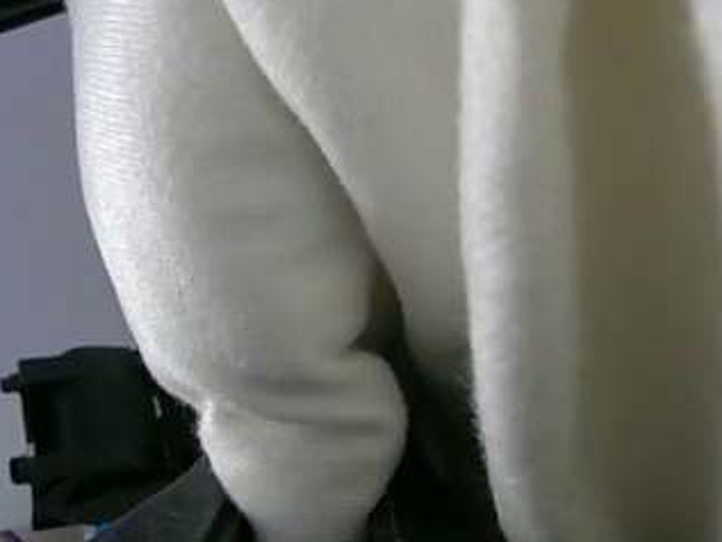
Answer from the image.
1. Compare the depth of the spot at pixel (x=42, y=169) and the spot at pixel (x=1, y=452). Which is farther? Answer in JSON.
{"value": "spot at pixel (x=42, y=169)"}
2. dist the spot at pixel (x=194, y=322) to the spot at pixel (x=119, y=481)? In cm, please. Answer in JSON.
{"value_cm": 36.3}
3. If I'm looking through this camera, how far away is the spot at pixel (x=119, y=481)? In cm, please. Answer in JSON.
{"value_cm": 43.2}
4. Give an estimate of the distance between the spot at pixel (x=488, y=212) and the spot at pixel (x=511, y=395). In cm, please. Answer in JSON.
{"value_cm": 1.8}
5. Tell me the distance from the viewpoint to the spot at pixel (x=511, y=395). In cm, please. Answer in JSON.
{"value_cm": 8.5}
